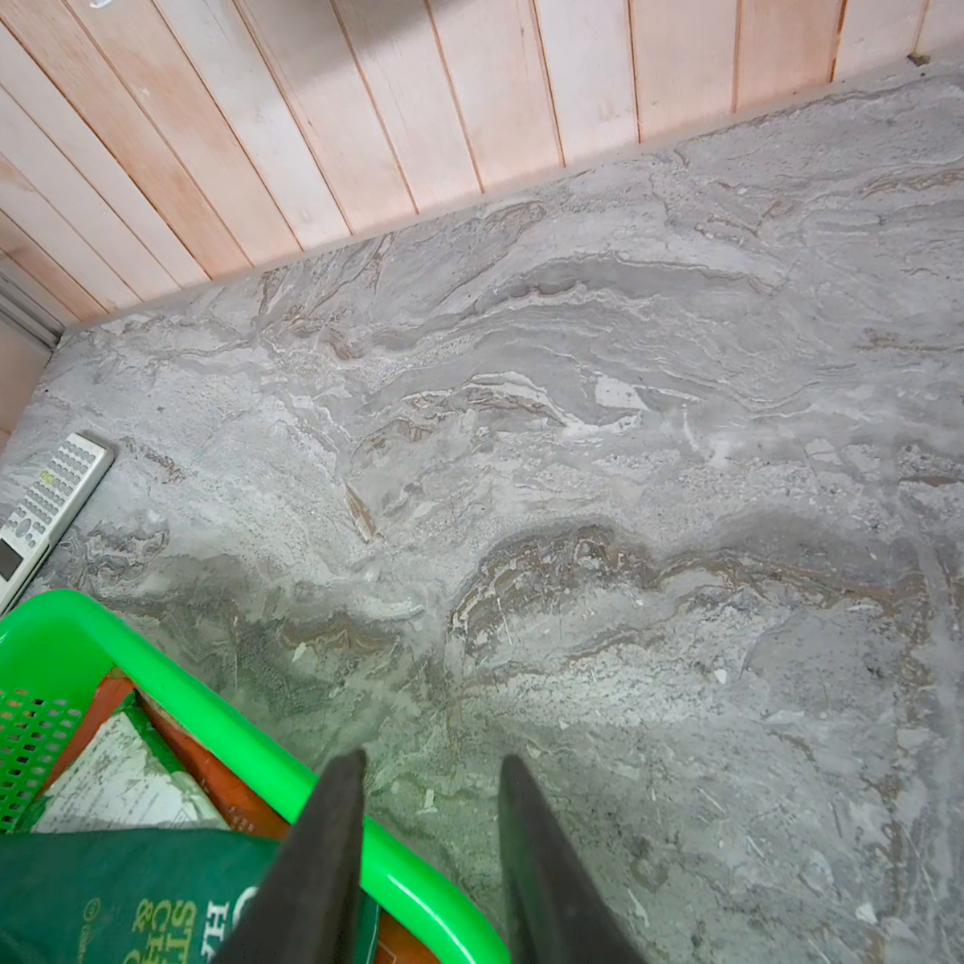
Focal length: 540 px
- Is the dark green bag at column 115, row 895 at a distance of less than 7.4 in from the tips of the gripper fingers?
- no
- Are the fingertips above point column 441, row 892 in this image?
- yes
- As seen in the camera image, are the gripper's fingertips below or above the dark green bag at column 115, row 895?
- above
